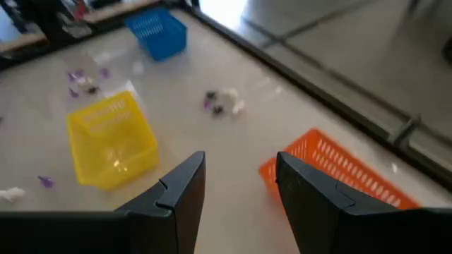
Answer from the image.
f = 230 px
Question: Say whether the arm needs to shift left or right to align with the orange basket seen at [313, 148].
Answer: right

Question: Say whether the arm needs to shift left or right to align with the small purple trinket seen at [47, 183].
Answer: left

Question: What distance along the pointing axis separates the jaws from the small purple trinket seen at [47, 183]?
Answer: 20.7cm

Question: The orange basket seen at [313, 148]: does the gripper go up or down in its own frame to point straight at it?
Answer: down

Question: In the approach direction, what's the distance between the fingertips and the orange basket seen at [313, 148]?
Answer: 21.0cm

